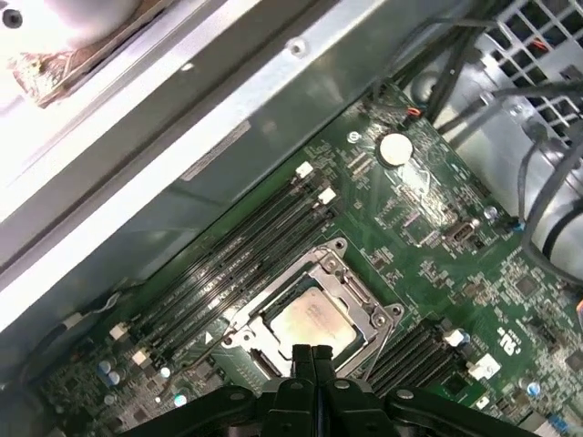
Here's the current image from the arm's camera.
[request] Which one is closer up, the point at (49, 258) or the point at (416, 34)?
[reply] Between the point at (49, 258) and the point at (416, 34), the one that comes first in depth is the point at (49, 258).
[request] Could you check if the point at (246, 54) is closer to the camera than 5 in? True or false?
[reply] True.
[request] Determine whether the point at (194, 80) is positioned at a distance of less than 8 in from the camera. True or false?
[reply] True.
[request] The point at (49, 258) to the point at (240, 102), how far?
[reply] The vector from the point at (49, 258) to the point at (240, 102) has a length of 2.2 in.
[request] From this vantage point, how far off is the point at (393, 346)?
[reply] The camera's distance to the point at (393, 346) comes out to 9.0 in.
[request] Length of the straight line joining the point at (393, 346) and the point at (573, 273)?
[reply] The vector from the point at (393, 346) to the point at (573, 273) has a length of 5.4 in.
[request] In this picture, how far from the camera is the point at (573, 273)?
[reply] The point at (573, 273) lies at roughly 9.6 in from the camera.
